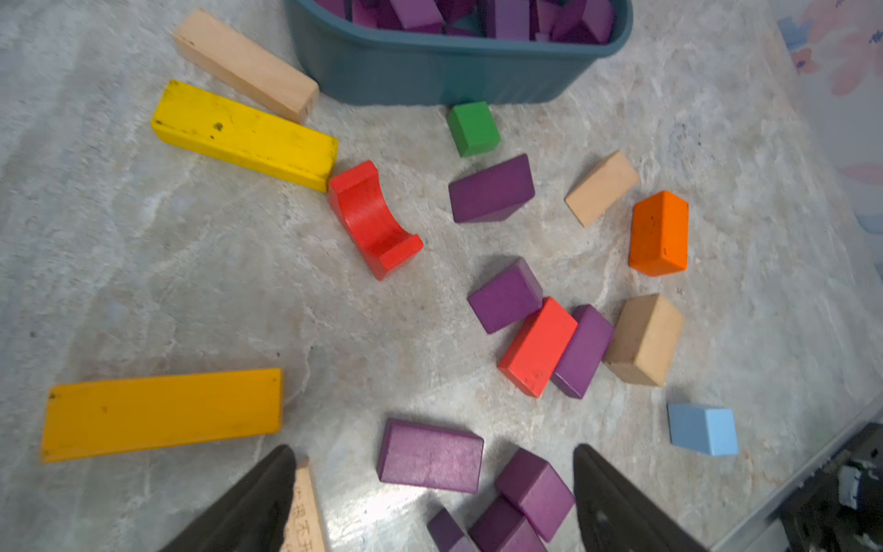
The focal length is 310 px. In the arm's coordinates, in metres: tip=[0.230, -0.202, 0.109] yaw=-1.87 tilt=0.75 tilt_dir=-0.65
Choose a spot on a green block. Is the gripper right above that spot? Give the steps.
Green block: pixel (470, 119)
Going straight down, the gripper lands at: (386, 407)
Offset right in the image ≈ 0.051 m
Offset up in the image ≈ 0.183 m
Image right, in the arm's axes = (cos(yaw), sin(yaw)) = (cos(-1.87), sin(-1.87)) = (-0.295, -0.956)
Image up, in the arm's axes = (-sin(yaw), cos(yaw)) = (0.956, -0.295)
Move = offset right × image right + offset up × image up = 0.051 × (-0.295, -0.956) + 0.183 × (0.956, -0.295) = (0.160, -0.103) m
Target = tip + move = (0.230, -0.202) + (0.160, -0.103) = (0.390, -0.305) m
Distance to move = √(0.160² + (-0.103)²) = 0.190 m
Lined up (within 0.02 m)? 0.190 ≥ 0.02, so no
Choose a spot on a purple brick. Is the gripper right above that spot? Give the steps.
Purple brick: pixel (531, 485)
Going straight down, the gripper lands at: (386, 407)
Offset right in the image ≈ 0.080 m
Offset up in the image ≈ -0.039 m
Image right, in the arm's axes = (cos(yaw), sin(yaw)) = (cos(-1.87), sin(-1.87)) = (-0.295, -0.956)
Image up, in the arm's axes = (-sin(yaw), cos(yaw)) = (0.956, -0.295)
Move = offset right × image right + offset up × image up = 0.080 × (-0.295, -0.956) + (-0.039) × (0.956, -0.295) = (-0.061, -0.065) m
Target = tip + move = (0.230, -0.202) + (-0.061, -0.065) = (0.169, -0.267) m
Distance to move = √((-0.061)² + (-0.065)²) = 0.089 m
Lined up (within 0.02 m)? 0.089 ≥ 0.02, so no
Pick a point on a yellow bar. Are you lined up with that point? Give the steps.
Yellow bar: pixel (170, 411)
Going straight down, the gripper lands at: (386, 407)
Offset right in the image ≈ -0.101 m
Offset up in the image ≈ 0.005 m
Image right, in the arm's axes = (cos(yaw), sin(yaw)) = (cos(-1.87), sin(-1.87)) = (-0.295, -0.956)
Image up, in the arm's axes = (-sin(yaw), cos(yaw)) = (0.956, -0.295)
Move = offset right × image right + offset up × image up = -0.101 × (-0.295, -0.956) + 0.005 × (0.956, -0.295) = (0.035, 0.095) m
Target = tip + move = (0.230, -0.202) + (0.035, 0.095) = (0.265, -0.107) m
Distance to move = √(0.035² + 0.095²) = 0.101 m
Lined up (within 0.02 m)? 0.101 ≥ 0.02, so no
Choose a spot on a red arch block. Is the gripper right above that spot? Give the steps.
Red arch block: pixel (387, 246)
Going straight down, the gripper lands at: (386, 407)
Offset right in the image ≈ -0.006 m
Offset up in the image ≈ 0.086 m
Image right, in the arm's axes = (cos(yaw), sin(yaw)) = (cos(-1.87), sin(-1.87)) = (-0.295, -0.956)
Image up, in the arm's axes = (-sin(yaw), cos(yaw)) = (0.956, -0.295)
Move = offset right × image right + offset up × image up = -0.006 × (-0.295, -0.956) + 0.086 × (0.956, -0.295) = (0.084, -0.020) m
Target = tip + move = (0.230, -0.202) + (0.084, -0.020) = (0.314, -0.222) m
Distance to move = √(0.084² + (-0.020)²) = 0.086 m
Lined up (within 0.02 m)? 0.086 ≥ 0.02, so no
